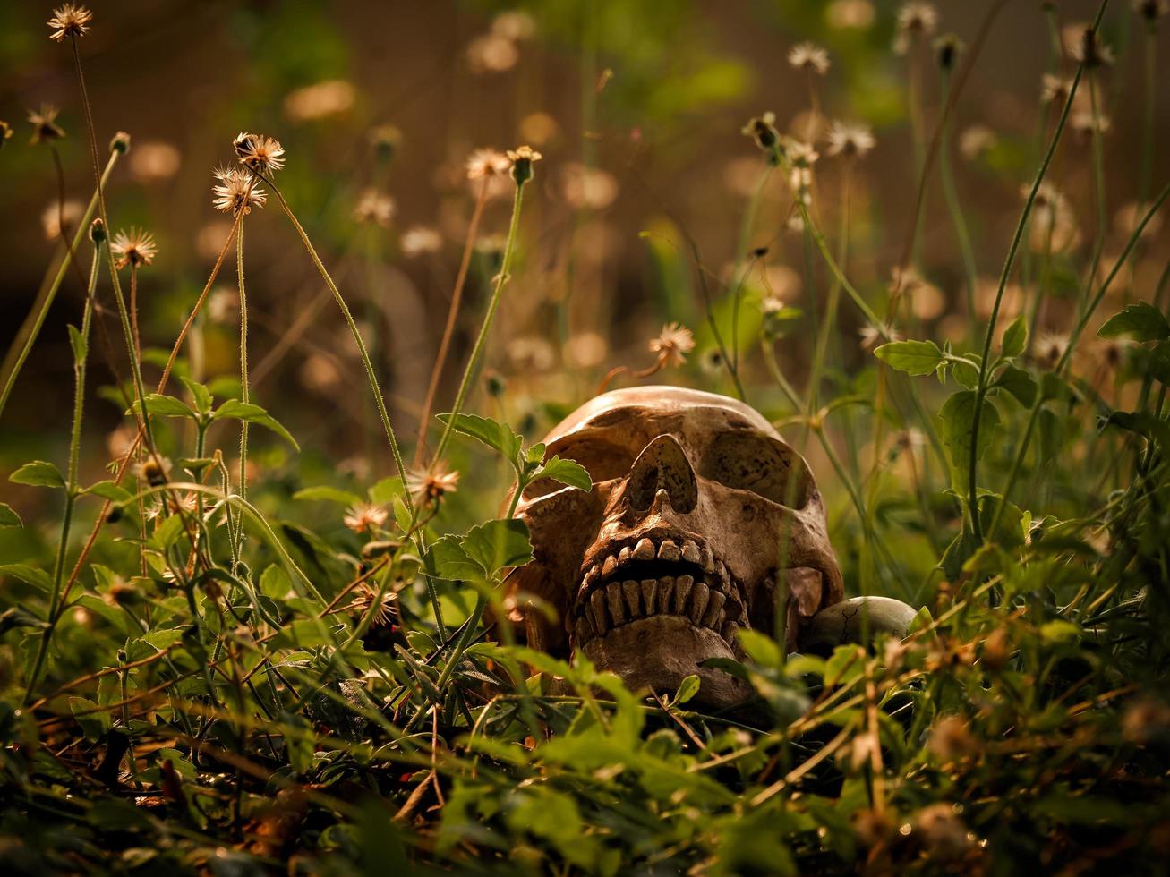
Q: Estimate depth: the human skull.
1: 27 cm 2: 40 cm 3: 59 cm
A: 3
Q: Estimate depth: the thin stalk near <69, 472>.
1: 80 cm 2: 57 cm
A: 2
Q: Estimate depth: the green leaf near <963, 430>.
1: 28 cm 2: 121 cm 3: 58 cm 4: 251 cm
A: 3
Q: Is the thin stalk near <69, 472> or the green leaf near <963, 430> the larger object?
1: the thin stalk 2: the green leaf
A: 1
